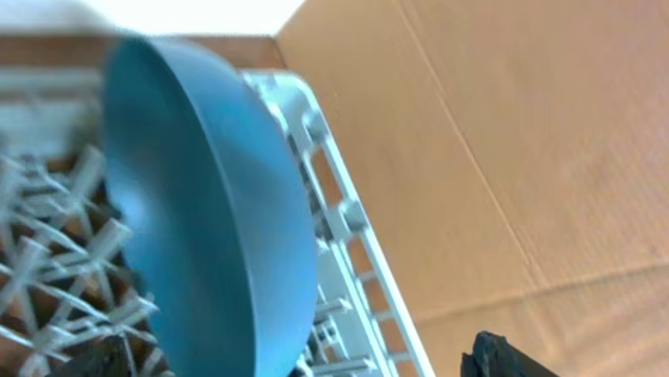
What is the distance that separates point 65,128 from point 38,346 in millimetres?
158

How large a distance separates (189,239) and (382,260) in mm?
200

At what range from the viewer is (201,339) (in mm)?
265

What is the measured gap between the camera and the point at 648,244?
37.4 cm

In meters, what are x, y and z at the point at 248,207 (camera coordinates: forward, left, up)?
(0.161, 0.031, -0.007)

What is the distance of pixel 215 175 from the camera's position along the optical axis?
0.520 ft

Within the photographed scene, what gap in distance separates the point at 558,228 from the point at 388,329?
175mm

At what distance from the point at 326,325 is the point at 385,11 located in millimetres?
326

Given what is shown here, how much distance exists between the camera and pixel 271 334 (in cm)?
17.0

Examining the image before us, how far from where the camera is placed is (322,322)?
44.9cm

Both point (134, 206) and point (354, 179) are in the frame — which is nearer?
point (134, 206)

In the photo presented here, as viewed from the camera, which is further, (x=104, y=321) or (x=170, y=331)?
(x=104, y=321)

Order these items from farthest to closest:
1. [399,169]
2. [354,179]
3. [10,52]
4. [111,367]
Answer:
1. [354,179]
2. [399,169]
3. [10,52]
4. [111,367]

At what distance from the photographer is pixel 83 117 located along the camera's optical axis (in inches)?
12.87

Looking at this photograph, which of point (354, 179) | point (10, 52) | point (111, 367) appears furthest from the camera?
point (354, 179)

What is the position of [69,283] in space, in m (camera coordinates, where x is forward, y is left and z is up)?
(0.319, 0.198, -0.071)

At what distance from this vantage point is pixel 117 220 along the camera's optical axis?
0.975ft

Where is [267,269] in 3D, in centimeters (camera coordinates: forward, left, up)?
(16.5, 2.5, -3.0)

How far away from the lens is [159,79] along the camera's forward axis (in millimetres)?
231

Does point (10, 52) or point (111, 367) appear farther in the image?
point (10, 52)

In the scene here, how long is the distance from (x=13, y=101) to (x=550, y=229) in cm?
43.6

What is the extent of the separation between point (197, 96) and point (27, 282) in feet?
0.760

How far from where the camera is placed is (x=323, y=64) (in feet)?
1.822
